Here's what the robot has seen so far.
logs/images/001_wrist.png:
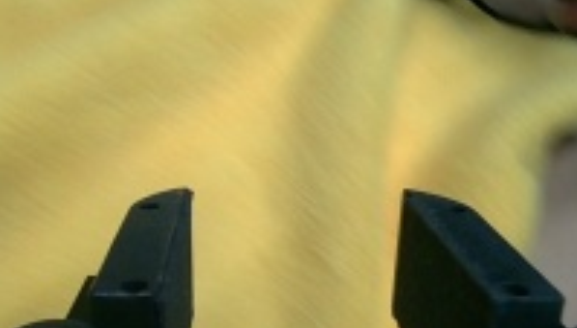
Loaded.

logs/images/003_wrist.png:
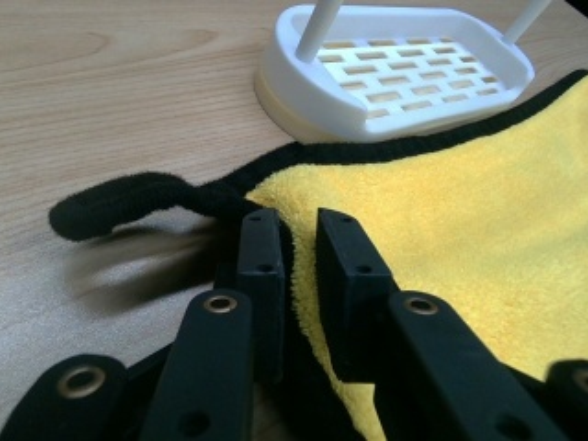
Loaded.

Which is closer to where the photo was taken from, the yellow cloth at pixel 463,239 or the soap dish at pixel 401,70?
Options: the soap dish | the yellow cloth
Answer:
the yellow cloth
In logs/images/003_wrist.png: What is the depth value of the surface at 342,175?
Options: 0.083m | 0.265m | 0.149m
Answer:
0.149m
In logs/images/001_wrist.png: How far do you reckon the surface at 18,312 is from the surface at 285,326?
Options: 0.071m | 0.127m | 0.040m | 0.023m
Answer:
0.071m
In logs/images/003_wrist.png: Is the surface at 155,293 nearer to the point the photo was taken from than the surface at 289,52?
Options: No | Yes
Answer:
Yes
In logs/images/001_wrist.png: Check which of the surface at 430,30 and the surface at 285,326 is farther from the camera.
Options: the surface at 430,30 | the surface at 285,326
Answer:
the surface at 430,30
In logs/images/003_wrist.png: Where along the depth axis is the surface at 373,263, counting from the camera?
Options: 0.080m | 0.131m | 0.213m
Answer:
0.080m
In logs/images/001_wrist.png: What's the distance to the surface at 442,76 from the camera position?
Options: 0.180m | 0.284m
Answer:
0.284m
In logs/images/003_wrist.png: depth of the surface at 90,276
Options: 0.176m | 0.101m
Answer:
0.101m
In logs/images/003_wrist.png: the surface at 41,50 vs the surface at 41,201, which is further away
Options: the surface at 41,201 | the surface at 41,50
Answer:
the surface at 41,50
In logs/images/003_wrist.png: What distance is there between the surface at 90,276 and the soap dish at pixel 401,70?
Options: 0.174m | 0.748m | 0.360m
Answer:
0.174m
